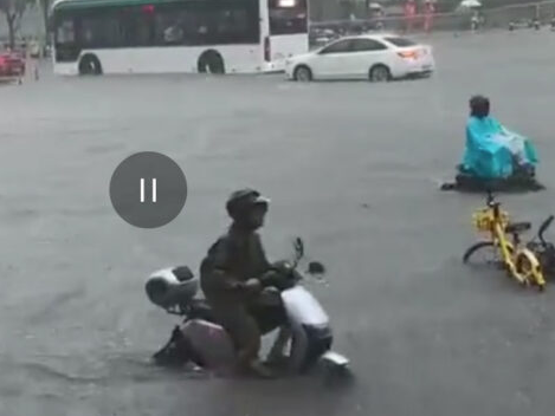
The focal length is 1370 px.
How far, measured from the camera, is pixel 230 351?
25.1ft

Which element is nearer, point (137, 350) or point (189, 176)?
point (137, 350)

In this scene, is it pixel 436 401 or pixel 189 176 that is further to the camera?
pixel 189 176

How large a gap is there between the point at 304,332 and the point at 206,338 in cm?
59

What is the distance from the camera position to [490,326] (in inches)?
346

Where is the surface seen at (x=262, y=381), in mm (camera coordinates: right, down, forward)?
(-85, 953, 7533)

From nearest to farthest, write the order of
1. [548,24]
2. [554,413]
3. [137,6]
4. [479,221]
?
1. [554,413]
2. [479,221]
3. [137,6]
4. [548,24]

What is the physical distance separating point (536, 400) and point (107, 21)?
1591 inches

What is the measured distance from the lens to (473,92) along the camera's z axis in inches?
1177

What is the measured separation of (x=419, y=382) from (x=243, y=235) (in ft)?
4.16

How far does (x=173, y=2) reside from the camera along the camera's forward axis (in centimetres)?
4408

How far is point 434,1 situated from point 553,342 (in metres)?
68.2

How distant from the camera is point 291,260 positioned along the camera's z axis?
11396 mm

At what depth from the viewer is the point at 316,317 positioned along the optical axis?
753 cm

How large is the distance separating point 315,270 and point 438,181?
822 centimetres

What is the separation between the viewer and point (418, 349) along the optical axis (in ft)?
27.3

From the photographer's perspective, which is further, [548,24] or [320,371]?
[548,24]

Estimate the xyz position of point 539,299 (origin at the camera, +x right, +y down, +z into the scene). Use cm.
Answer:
(181, 63, 950)

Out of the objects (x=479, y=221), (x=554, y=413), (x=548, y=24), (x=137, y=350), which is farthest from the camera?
(x=548, y=24)

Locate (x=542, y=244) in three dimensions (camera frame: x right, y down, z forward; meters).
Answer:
(1.95, 0.27, 10.11)

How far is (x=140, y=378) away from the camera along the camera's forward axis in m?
7.82

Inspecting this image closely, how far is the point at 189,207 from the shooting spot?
14.6 metres

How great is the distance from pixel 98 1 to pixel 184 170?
29.6 metres
